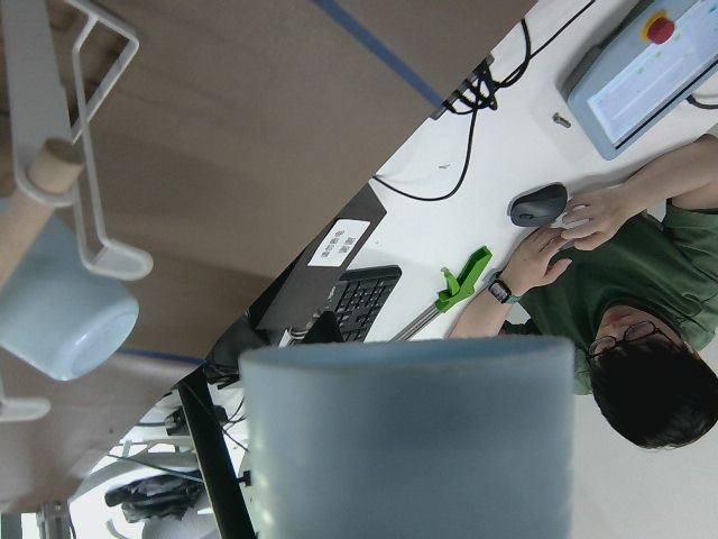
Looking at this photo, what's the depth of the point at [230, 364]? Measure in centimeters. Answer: 77.4 cm or so.
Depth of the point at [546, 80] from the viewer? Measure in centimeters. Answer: Looks like 65.7 cm.
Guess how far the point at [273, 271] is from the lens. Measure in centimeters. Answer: Around 55.1 cm.
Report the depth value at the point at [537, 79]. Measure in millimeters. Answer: 649 mm or so.
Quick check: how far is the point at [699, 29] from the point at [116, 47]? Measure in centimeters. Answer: Estimated: 70.2 cm.
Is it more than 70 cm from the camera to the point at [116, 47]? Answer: no
